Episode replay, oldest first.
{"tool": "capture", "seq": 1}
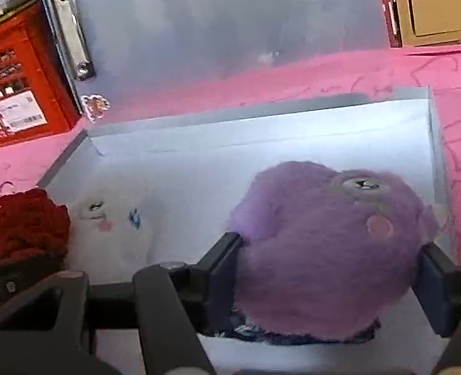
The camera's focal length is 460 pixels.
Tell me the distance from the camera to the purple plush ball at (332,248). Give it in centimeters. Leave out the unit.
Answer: 12.0
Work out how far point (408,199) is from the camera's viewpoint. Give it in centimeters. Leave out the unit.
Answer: 12.9
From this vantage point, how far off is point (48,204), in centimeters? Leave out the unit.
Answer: 26.9
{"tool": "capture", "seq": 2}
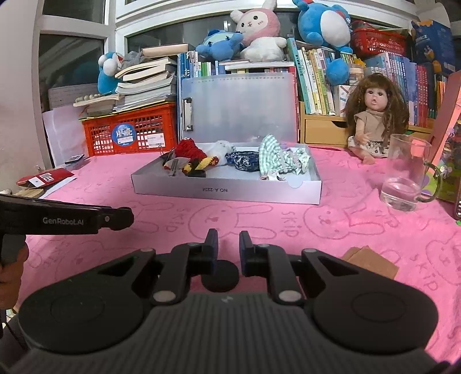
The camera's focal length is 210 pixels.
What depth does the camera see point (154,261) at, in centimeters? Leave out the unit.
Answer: 8.2
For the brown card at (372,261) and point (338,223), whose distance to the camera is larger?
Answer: point (338,223)
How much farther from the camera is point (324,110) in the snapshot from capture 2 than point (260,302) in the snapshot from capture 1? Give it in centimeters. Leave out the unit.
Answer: 47.4
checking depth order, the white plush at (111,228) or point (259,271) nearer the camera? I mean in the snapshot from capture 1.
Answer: point (259,271)
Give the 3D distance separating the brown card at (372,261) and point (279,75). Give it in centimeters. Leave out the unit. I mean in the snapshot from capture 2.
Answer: 52.2
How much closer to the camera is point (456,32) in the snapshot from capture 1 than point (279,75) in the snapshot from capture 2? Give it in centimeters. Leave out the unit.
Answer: 13.0
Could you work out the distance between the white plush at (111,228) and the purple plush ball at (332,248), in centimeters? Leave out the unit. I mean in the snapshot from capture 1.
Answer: 19.0
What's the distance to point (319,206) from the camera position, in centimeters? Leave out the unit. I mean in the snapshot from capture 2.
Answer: 27.4
